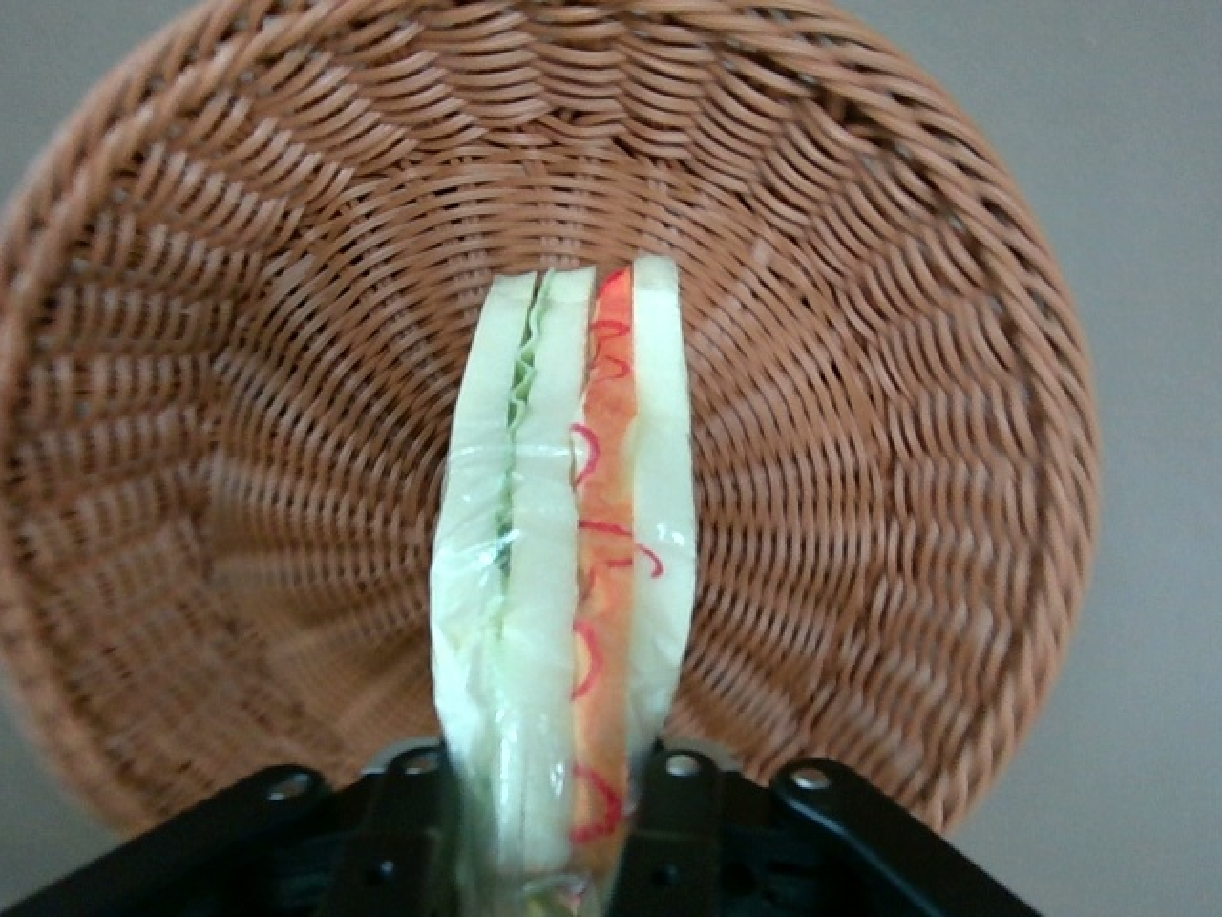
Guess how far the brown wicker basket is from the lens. 8.4 inches
